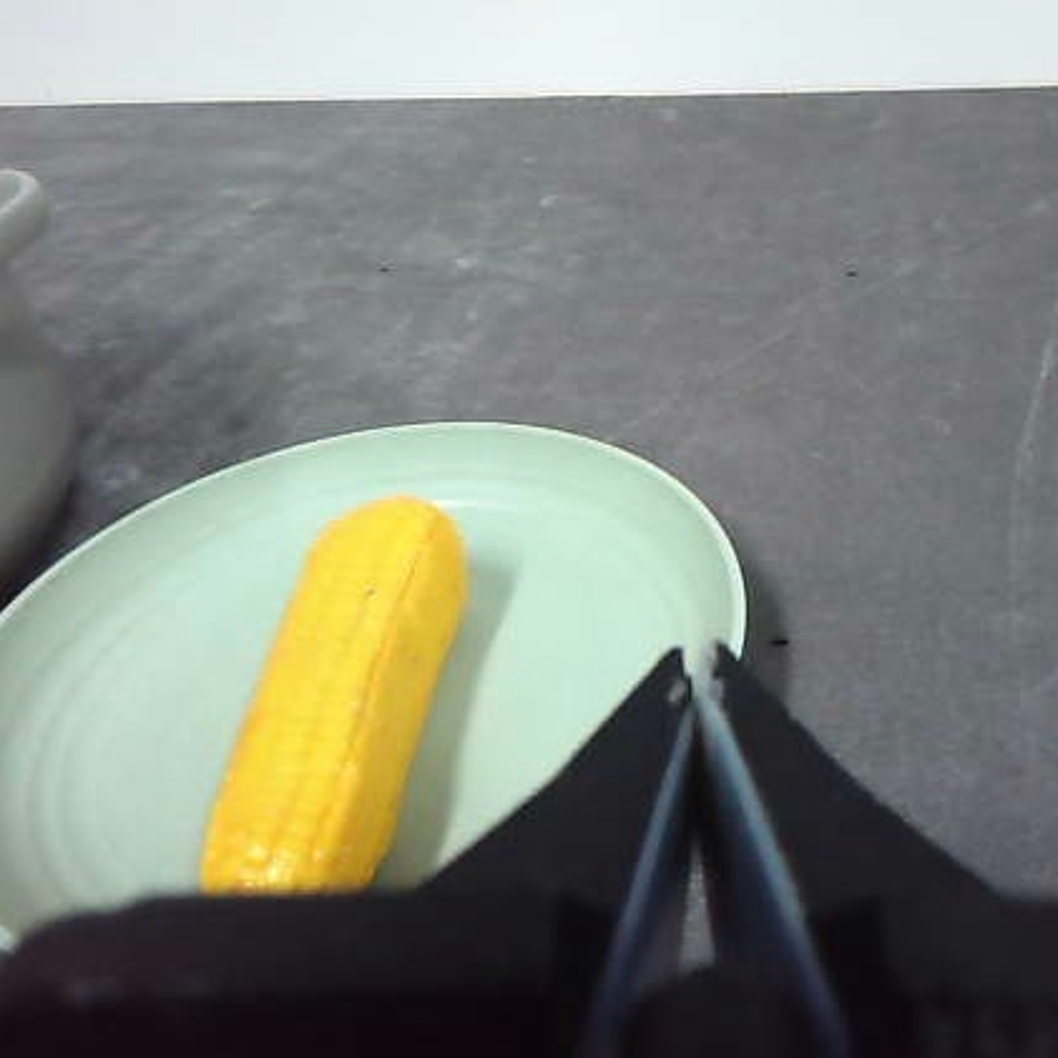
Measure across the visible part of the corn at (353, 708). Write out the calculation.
True size ≈ 3.8 cm
Endpoints: (262, 678), (419, 730)
Size in pixels = sqrt((419 - 262)^2 + (730 - 678)^2) = 165 px
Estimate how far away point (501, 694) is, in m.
0.299
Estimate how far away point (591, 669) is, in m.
0.304
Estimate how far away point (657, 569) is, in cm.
32.7
